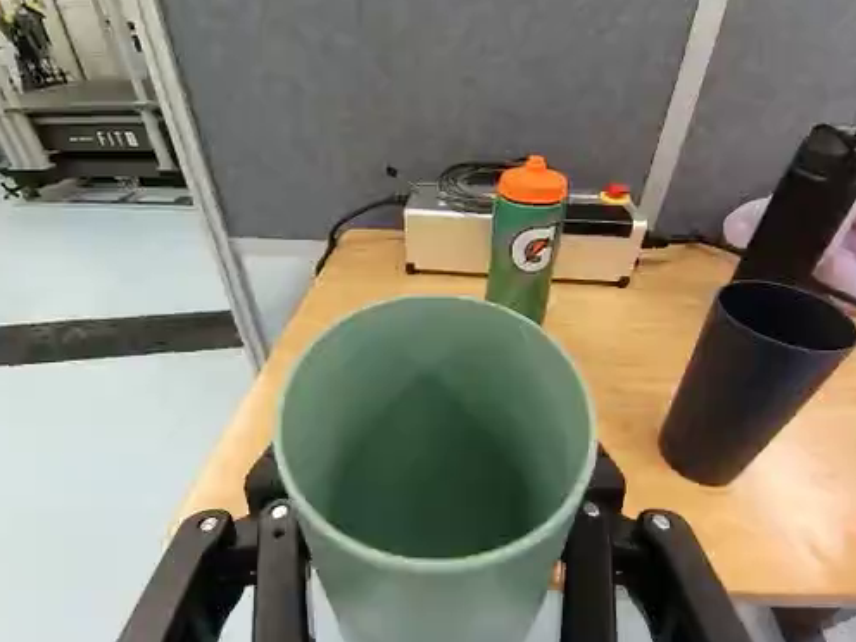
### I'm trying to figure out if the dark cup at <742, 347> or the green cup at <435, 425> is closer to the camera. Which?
the green cup

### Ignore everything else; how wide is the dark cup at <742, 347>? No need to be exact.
around 9 cm

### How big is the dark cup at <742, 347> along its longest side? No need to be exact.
around 18 cm

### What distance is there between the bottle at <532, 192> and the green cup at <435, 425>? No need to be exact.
around 32 cm

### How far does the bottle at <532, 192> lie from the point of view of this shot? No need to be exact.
around 40 cm

